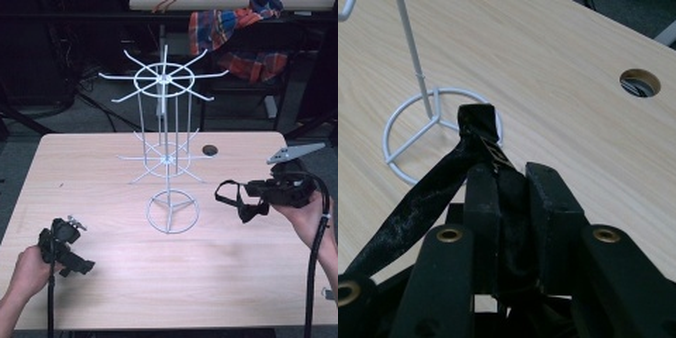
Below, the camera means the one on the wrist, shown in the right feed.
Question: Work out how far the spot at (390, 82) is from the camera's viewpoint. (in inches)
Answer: 15.1 inches

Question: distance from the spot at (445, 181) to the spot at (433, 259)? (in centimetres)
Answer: 6.8 centimetres

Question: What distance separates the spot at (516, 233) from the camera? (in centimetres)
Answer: 9.2 centimetres

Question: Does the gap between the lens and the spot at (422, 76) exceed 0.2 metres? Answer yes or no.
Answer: yes

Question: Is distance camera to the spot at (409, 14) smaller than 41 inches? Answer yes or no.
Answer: yes

